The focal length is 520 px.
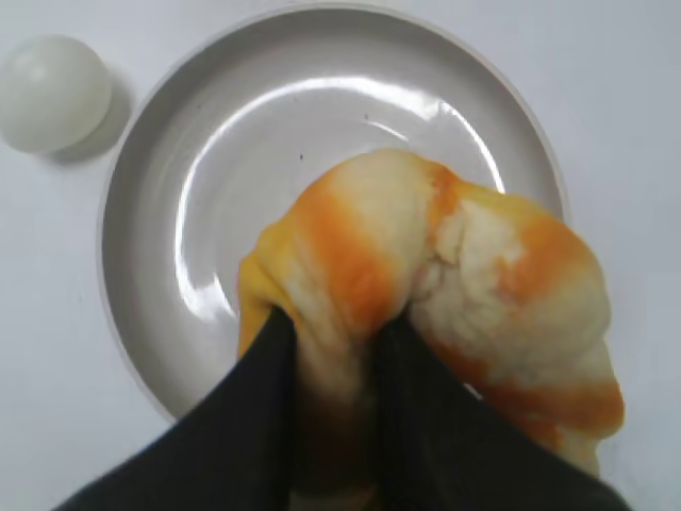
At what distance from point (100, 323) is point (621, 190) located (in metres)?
0.237

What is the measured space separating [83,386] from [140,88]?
0.475 ft

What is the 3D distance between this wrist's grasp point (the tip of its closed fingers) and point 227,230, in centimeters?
13.0

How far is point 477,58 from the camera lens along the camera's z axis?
0.676 ft

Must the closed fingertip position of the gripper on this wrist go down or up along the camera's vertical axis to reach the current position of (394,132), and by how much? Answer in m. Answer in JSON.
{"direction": "up", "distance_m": 0.071}

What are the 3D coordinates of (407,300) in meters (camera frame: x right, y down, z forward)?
(0.013, 0.013, 0.106)

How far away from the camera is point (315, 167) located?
23.1 centimetres

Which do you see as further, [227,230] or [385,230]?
[227,230]

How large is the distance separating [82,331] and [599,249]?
0.765ft

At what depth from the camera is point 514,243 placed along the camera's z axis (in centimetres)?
10.5

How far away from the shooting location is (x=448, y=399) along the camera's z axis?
7.9cm

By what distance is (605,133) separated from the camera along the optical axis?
0.702ft

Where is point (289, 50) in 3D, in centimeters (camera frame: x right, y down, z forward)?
(-2.2, -7.8, 22.0)

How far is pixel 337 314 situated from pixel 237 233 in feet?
0.477

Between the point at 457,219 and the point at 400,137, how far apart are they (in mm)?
124

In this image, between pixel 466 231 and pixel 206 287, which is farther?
pixel 206 287

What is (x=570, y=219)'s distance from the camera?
0.204 metres

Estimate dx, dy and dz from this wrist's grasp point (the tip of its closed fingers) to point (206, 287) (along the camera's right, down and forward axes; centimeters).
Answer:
(-6.0, -0.2, 11.5)

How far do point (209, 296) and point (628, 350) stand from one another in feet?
0.572

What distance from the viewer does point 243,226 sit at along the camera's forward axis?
23.6 cm

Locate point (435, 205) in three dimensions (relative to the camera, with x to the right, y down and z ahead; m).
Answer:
(0.019, -0.006, 0.109)

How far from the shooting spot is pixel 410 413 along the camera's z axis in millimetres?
76

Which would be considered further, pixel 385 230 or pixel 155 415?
pixel 155 415

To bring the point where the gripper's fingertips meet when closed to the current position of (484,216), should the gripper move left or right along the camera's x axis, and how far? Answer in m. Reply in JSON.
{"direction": "right", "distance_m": 0.031}

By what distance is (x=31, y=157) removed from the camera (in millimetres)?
267
